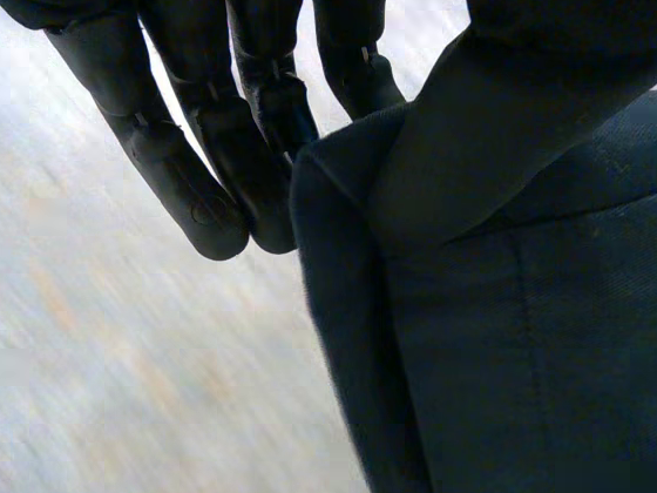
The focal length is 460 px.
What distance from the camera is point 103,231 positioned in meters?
0.52

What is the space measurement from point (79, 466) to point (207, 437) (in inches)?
5.18

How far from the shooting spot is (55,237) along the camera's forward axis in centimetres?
51.4

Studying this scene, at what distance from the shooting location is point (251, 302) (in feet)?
1.65

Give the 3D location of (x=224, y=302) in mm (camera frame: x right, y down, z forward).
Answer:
(-113, 61, 502)

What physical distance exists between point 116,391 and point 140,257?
144mm

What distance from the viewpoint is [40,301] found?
0.50 m

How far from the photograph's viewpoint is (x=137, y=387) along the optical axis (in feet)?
1.57

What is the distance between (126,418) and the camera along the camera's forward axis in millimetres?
472

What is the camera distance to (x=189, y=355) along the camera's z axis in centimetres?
48.8

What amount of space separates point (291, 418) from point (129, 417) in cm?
16.8

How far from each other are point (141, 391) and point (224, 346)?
0.10 meters

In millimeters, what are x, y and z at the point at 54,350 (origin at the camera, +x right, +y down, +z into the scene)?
(-292, 111, 485)

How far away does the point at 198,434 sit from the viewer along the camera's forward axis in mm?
470

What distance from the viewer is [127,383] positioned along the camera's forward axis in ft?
1.57

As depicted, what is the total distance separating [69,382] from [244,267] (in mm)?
218

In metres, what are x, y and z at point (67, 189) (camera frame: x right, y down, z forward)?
(-0.299, -0.065, 0.528)

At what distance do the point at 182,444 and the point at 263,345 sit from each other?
0.422ft
